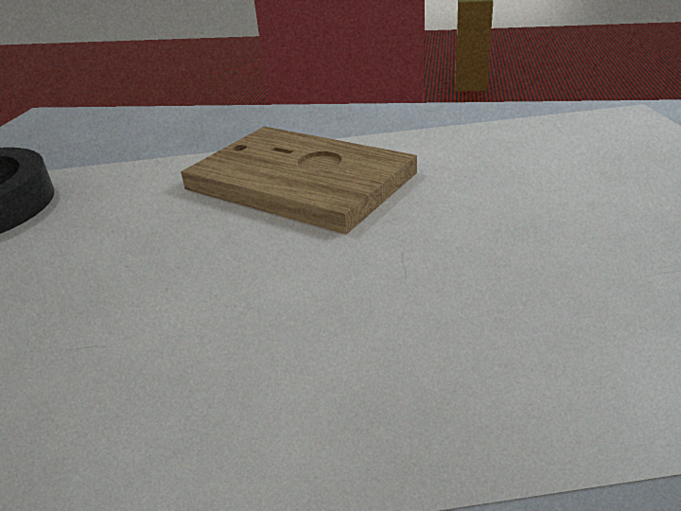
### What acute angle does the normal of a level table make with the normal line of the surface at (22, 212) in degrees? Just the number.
90

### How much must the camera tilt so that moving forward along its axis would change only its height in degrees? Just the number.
57

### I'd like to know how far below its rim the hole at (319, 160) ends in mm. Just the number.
3

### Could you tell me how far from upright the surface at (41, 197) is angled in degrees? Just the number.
0

